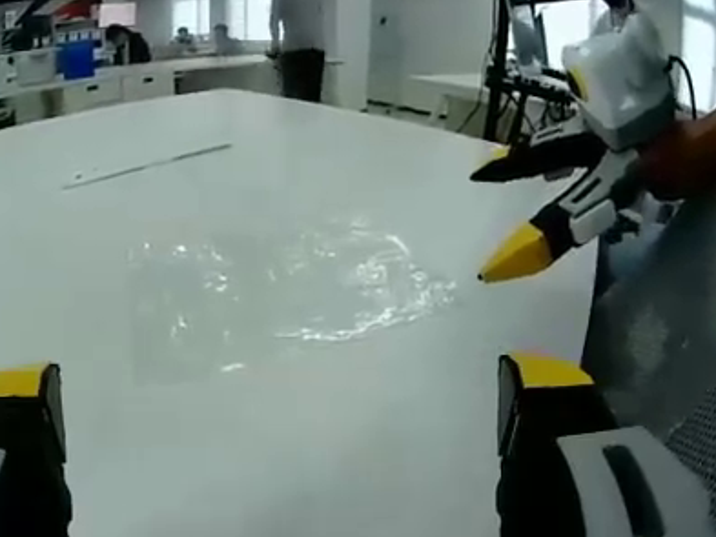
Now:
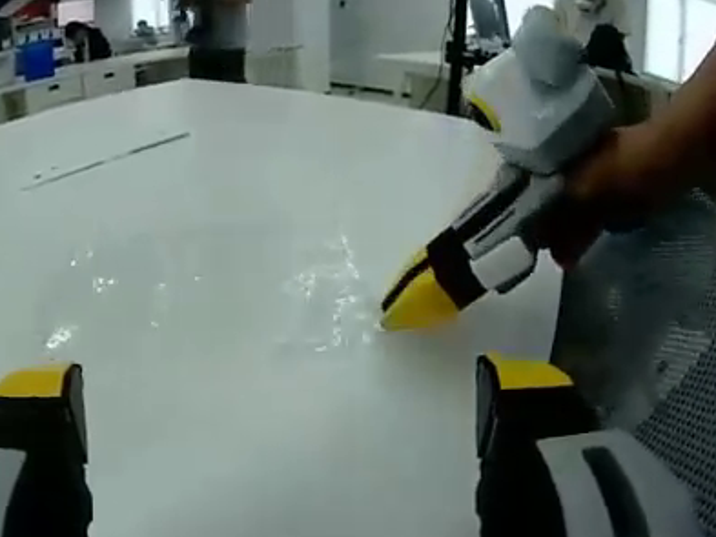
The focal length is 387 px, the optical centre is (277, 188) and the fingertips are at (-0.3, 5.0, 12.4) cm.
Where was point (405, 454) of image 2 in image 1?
[428, 459]
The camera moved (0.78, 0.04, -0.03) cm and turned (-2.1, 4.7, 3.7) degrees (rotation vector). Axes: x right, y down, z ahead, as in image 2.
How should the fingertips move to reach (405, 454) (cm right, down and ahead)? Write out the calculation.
Match in image 1: (428, 459)
Lens distortion: too large to triangulate
Estimated depth ≈ 15.0 cm
Right of the camera ≈ 6.3 cm
Down from the camera ≈ 13.2 cm
From the fingertips = (right, down, depth) - fingertips = (6.3, 13.2, 15.0) - (-0.3, 5.0, 12.4) = (6.6, 8.2, 2.6) cm
Is that point where the fingertips would close? no
